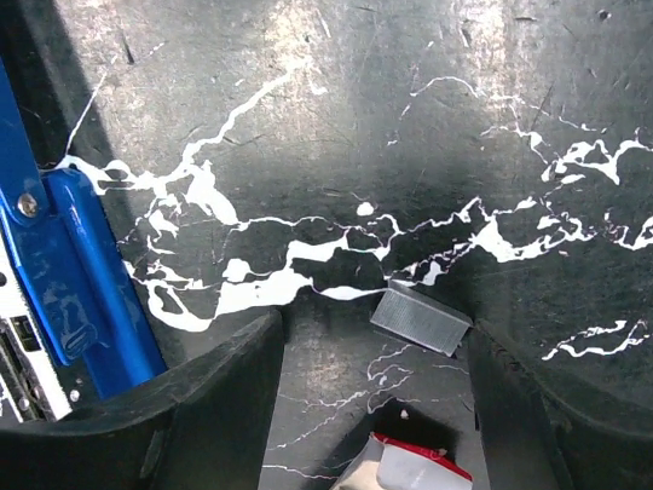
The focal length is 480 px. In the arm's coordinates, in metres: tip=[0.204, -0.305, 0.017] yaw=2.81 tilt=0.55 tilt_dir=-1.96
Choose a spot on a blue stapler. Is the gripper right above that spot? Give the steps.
Blue stapler: pixel (70, 309)
Spot straight below the gripper: (372, 326)
Offset right in the image ~ -0.081 m
Offset up in the image ~ 0.015 m
Image right, in the arm's axes = (cos(yaw), sin(yaw)) = (cos(2.81), sin(2.81)) = (-0.946, 0.326)
Image up, in the arm's axes = (-sin(yaw), cos(yaw)) = (-0.326, -0.946)
Move = offset right * image right + offset up * image up = -0.081 * (-0.946, 0.326) + 0.015 * (-0.326, -0.946) = (0.072, -0.041) m
New position = tip + move = (0.204, -0.305) + (0.072, -0.041) = (0.276, -0.346) m
Distance to move = sqrt(0.072**2 + (-0.041)**2) = 0.083 m
Lined up (within 0.02 m)? 0.083 >= 0.02, so no
